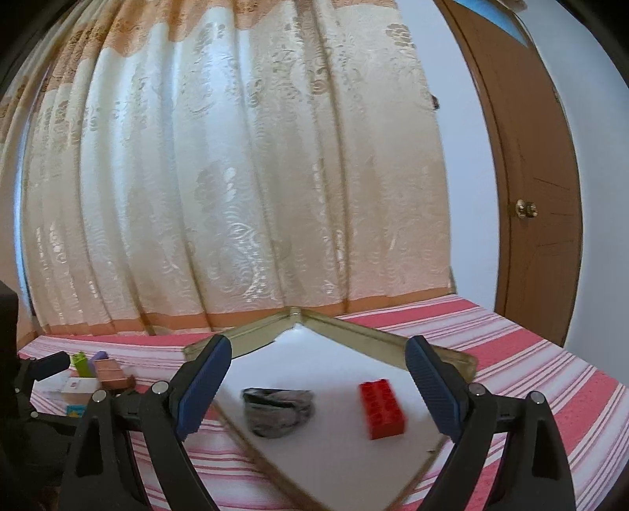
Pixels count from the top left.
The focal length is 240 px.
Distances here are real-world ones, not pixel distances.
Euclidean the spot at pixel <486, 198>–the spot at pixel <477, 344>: 46 cm.
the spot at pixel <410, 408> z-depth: 20 cm.
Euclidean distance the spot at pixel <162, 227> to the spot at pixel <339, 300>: 35 cm.
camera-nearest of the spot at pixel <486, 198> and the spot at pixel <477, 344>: The spot at pixel <477, 344>.
